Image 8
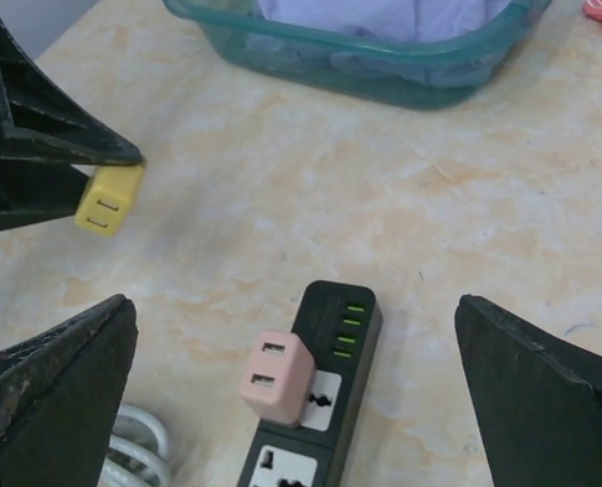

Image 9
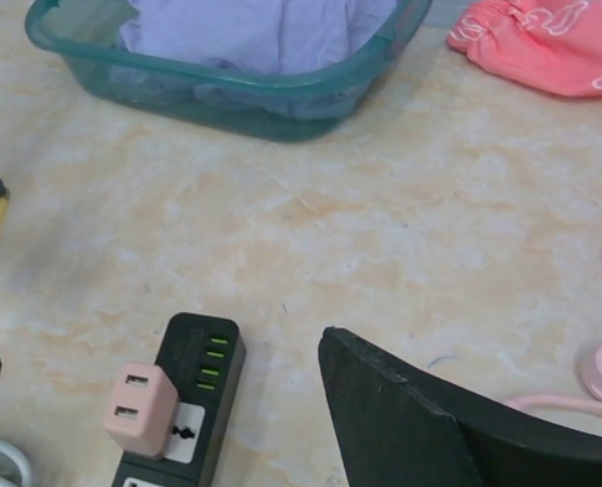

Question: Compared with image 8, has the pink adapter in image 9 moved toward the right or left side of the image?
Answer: left

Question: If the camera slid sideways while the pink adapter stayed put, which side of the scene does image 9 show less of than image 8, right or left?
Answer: left

